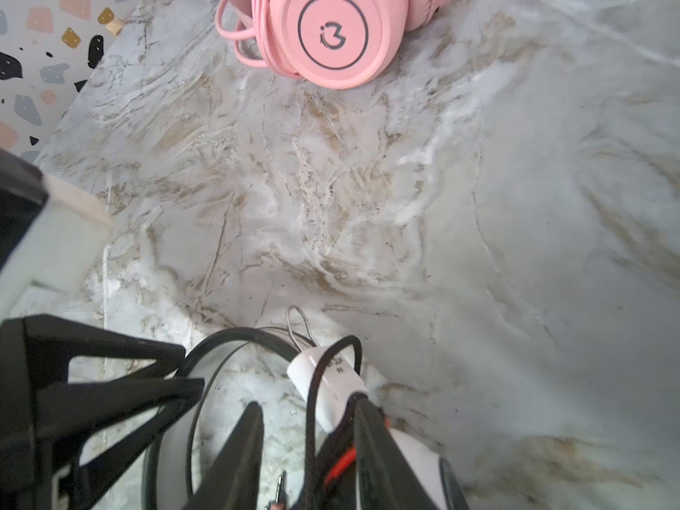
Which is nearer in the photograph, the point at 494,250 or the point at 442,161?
the point at 494,250

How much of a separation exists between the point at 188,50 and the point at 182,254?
243 mm

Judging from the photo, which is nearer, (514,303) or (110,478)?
(110,478)

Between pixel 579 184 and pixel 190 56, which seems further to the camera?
pixel 190 56

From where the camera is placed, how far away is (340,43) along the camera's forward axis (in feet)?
0.684

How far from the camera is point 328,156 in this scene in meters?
0.244

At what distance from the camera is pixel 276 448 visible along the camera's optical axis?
194 mm

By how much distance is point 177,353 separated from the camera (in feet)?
0.546

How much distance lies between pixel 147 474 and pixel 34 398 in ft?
0.287

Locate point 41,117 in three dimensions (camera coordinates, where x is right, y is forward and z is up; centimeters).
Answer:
(-45.3, 38.5, 19.6)

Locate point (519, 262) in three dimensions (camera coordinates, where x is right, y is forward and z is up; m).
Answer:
(0.111, 0.194, -0.004)

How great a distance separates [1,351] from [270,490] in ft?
0.548

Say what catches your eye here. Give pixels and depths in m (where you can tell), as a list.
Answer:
- black braided cord (311, 424)
- white slider (324, 379): 0.136 m

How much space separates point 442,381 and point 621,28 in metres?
0.257

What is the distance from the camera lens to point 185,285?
0.796ft

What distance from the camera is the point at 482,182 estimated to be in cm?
21.1

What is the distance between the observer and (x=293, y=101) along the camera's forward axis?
26.7cm

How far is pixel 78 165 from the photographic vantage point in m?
0.320
